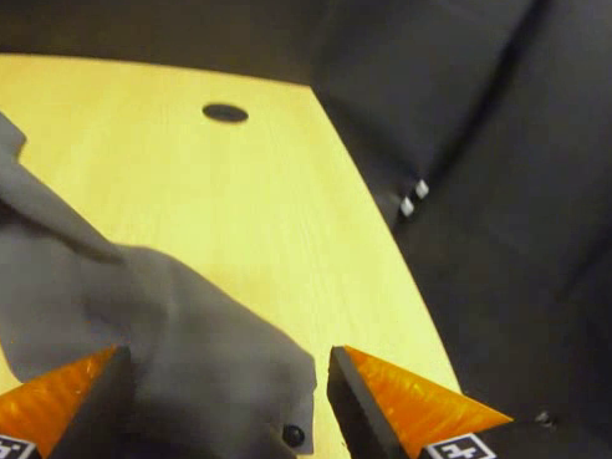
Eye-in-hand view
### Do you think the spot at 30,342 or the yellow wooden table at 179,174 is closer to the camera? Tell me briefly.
The spot at 30,342, by the look of it.

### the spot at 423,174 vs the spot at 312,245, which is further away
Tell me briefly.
Farther: the spot at 423,174

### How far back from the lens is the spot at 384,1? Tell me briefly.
About 17.2 inches from the camera.

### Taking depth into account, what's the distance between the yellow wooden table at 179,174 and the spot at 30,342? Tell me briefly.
Best guess: 7.7 inches.

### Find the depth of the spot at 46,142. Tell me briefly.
About 11.3 inches.

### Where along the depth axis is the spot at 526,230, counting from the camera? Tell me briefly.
Somewhere near 18.9 inches.

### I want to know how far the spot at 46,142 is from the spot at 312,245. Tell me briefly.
About 9.8 inches apart.

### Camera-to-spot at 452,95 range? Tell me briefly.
Estimated at 20.9 inches.

